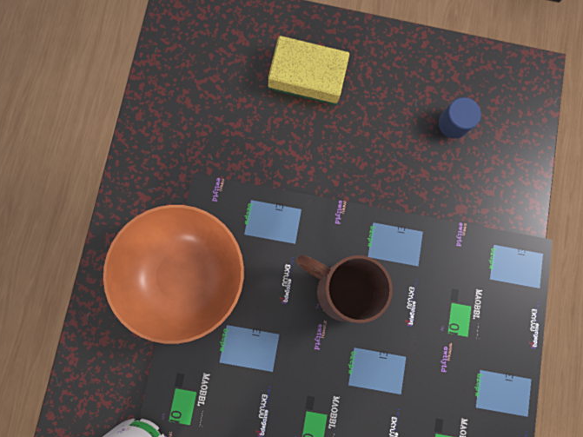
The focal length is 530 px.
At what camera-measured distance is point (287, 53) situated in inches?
25.15

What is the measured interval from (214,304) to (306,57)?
0.314m

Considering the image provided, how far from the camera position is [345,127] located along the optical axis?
661mm

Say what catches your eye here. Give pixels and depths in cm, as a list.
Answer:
- bowl (173, 274): 61.1 cm
- cylinder (460, 117): 63.0 cm
- mug (351, 288): 61.9 cm
- sponge (308, 70): 63.6 cm

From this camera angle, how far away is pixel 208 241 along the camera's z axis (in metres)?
0.609

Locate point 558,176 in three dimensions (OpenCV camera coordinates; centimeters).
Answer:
(81.4, -12.7, 160.3)

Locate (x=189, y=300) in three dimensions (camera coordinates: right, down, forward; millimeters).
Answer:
(-118, 94, 607)

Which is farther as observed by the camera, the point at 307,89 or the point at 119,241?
the point at 307,89

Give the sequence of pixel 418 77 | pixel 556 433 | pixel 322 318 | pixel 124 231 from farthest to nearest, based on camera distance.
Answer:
pixel 556 433 > pixel 418 77 > pixel 322 318 > pixel 124 231

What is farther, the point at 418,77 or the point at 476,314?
the point at 418,77

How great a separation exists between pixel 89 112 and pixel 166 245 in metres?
1.105

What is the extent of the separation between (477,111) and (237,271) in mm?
343

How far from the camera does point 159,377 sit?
0.594 meters

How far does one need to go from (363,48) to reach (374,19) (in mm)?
44

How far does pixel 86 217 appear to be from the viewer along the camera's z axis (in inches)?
59.31

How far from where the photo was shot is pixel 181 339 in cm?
55.2

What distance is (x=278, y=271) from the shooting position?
622 millimetres

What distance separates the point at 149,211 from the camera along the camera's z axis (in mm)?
571
